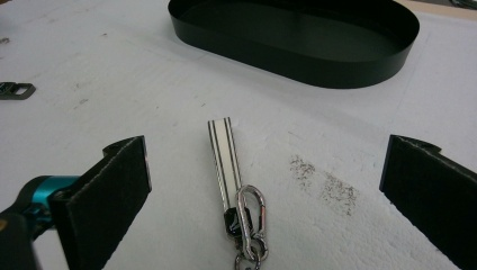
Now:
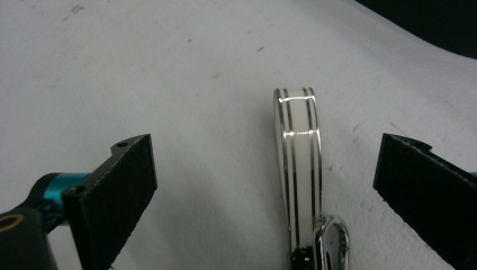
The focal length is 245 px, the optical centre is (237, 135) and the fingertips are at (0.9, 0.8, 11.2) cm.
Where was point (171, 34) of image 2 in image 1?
[145, 105]
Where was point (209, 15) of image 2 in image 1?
[170, 91]
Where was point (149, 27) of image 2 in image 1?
[130, 104]
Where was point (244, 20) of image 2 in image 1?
[192, 91]
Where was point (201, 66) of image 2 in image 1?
[165, 120]
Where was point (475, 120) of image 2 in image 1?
[340, 122]
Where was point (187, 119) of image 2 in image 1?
[157, 152]
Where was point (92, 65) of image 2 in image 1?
[93, 131]
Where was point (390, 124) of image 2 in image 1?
[288, 132]
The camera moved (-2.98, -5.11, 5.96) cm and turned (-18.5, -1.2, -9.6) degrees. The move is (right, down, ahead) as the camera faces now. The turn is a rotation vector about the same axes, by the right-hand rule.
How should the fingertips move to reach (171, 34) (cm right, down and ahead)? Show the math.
In image 1: (145, 105)
Lens distortion: small
With the camera's turn undone = (145, 105) rotated by (18.5, 1.2, 9.6) degrees = (155, 2)
Shift in y = 2 - 34 = -32 px
Pixels from centre = 2 - 135 = -133 px
Depth = (focal length · move down - pixels from centre · move ahead) / shift = (245 · (-5.11) - (-133) · 5.96) / (-32) = (-1251.95 - (-792.68)) / (-32) = -459.27 / (-32) = 14.4 cm
Right of the camera = (x - centre x) · depth / focal length = (171 - 237) · 14.4 / 245 = -3.9 cm
Down from the camera = (y - centre y) · depth / focal length = (34 - 135) · 14.4 / 245 = -5.9 cm
Offset = (right, down, depth) - fingertips = (-3.9, -5.9, 14.4) - (0.9, 0.8, 11.2) = (-4.8, -6.7, 3.2) cm
Is that point where the fingertips would close? no
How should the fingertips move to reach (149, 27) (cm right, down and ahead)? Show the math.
In image 1: (130, 104)
Lens distortion: small
With the camera's turn undone = (130, 104) rotated by (18.5, 1.2, 9.6) degrees = (139, -2)
Shift in y = -2 - 27 = -29 px
Pixels from centre = -2 - 135 = -137 px
Depth = (focal length · move down - pixels from centre · move ahead) / shift = (245 · (-5.11) - (-137) · 5.96) / (-29) = (-1251.95 - (-816.52)) / (-29) = -435.43 / (-29) = 15.0 cm
Right of the camera = (x - centre x) · depth / focal length = (149 - 237) · 15.0 / 245 = -5.4 cm
Down from the camera = (y - centre y) · depth / focal length = (27 - 135) · 15.0 / 245 = -6.6 cm
Offset = (right, down, depth) - fingertips = (-5.4, -6.6, 15.0) - (0.9, 0.8, 11.2) = (-6.3, -7.4, 3.8) cm
Is that point where the fingertips would close? no
